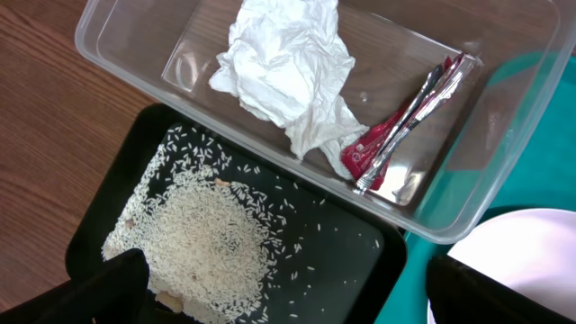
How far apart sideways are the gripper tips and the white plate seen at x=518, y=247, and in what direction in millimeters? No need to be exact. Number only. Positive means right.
204

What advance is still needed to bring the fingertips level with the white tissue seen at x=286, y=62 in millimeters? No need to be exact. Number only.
211

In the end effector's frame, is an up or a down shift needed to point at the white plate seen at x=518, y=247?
down

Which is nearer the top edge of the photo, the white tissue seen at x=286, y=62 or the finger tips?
The white tissue seen at x=286, y=62.

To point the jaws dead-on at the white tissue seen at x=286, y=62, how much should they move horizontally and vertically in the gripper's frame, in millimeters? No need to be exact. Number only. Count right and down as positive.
(-2, -37)

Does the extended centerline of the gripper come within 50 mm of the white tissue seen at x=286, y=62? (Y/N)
Y.

